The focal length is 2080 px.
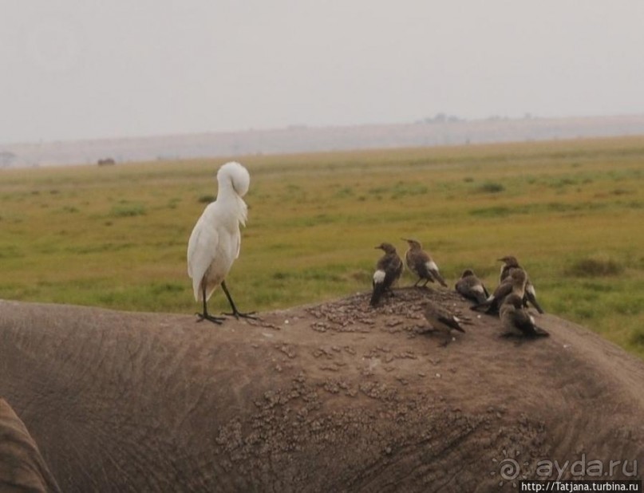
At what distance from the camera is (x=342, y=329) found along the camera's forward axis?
11008 mm

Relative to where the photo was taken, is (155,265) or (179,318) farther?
(155,265)

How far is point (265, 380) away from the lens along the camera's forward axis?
33.1 ft

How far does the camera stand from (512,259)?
1402cm

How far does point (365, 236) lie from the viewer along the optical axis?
48062 mm

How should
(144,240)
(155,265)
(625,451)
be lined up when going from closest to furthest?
(625,451)
(155,265)
(144,240)

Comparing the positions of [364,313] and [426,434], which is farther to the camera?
[364,313]

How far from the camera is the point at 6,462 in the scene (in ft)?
23.9

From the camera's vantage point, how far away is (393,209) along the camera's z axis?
62.9 m

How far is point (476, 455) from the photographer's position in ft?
30.5

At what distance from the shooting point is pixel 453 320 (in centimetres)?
1048

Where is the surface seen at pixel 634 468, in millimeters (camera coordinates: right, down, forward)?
(1328, 946, 8875)

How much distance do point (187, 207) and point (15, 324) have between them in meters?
63.1

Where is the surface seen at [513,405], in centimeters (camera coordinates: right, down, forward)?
(87, 72, 946)

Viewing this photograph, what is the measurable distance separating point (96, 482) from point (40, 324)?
1.13 metres

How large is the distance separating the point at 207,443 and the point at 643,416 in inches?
80.6

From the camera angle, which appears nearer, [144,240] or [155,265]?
[155,265]

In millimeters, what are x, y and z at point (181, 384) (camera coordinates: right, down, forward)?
(-685, 671, 10164)

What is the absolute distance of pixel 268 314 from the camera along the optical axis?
11.6m

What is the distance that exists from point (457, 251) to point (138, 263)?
6823 mm

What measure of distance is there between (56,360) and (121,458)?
742 mm

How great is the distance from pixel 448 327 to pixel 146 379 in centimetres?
154

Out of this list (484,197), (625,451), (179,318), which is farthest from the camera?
(484,197)
